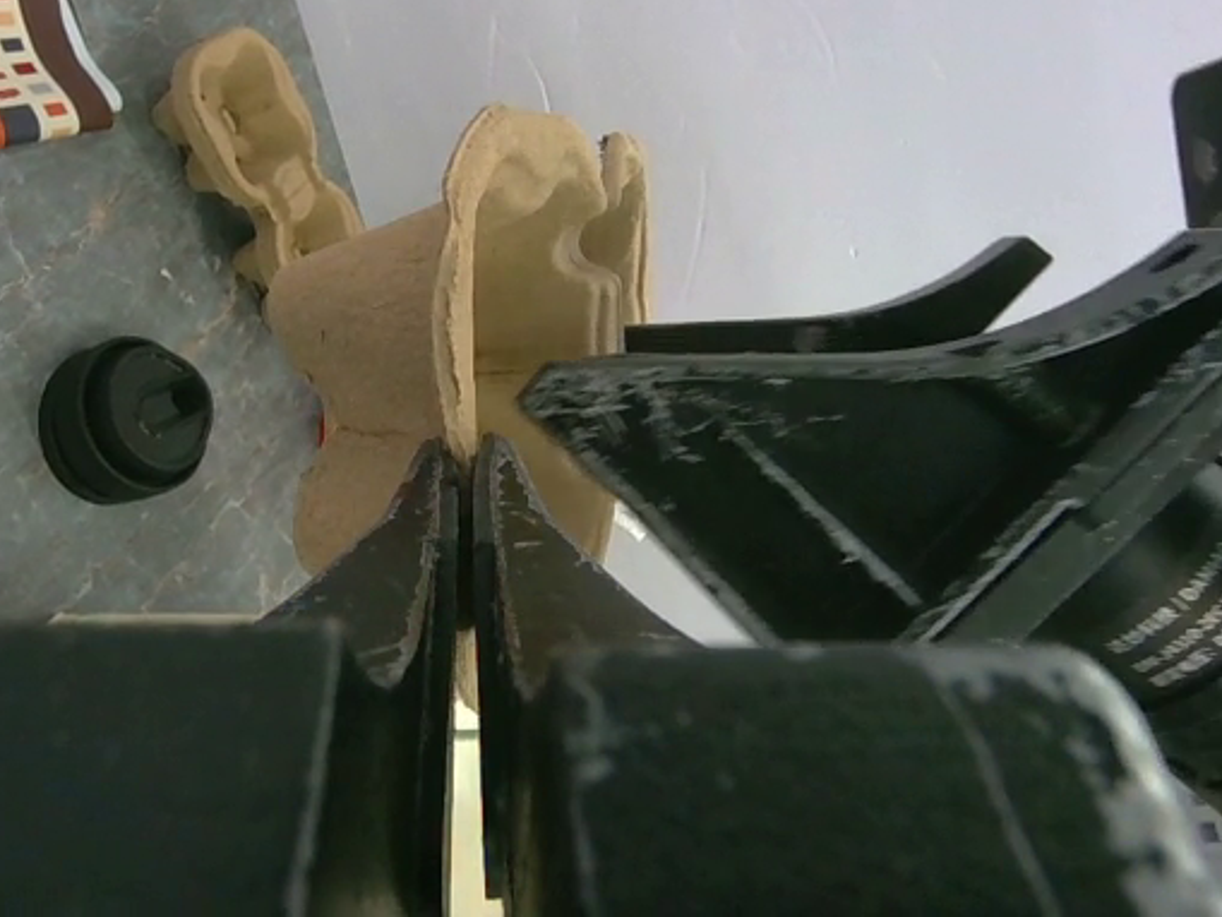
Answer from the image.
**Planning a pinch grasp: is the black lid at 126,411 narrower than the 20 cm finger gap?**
Yes

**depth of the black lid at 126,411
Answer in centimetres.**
49.2 cm

